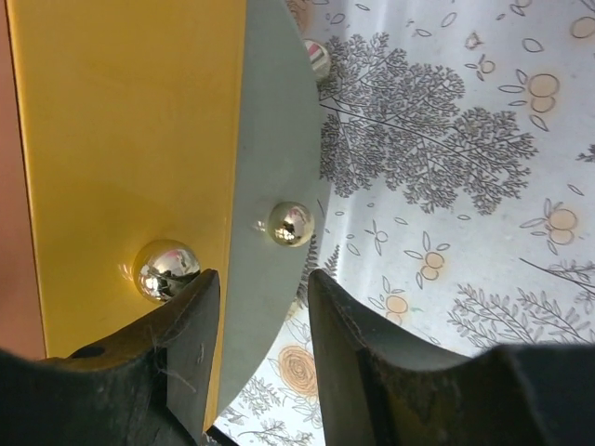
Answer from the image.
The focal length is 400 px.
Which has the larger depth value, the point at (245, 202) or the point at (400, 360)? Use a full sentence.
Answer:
In terms of distance to the camera, between the point at (245, 202) and the point at (400, 360) the larger belongs to the point at (245, 202).
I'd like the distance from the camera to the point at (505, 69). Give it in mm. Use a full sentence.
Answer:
The range from the camera to the point at (505, 69) is 189mm.
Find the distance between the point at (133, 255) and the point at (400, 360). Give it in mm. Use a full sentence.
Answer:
The point at (133, 255) and the point at (400, 360) sit about 120mm from each other.
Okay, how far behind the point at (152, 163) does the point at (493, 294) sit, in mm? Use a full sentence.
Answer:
Along the viewing axis, the point at (493, 294) lies beyond the point at (152, 163) by 62mm.
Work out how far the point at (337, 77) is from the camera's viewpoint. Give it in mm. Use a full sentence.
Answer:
The point at (337, 77) sits 234mm from the camera.
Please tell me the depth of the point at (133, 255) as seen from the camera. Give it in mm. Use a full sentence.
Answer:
The distance from the camera to the point at (133, 255) is 153mm.
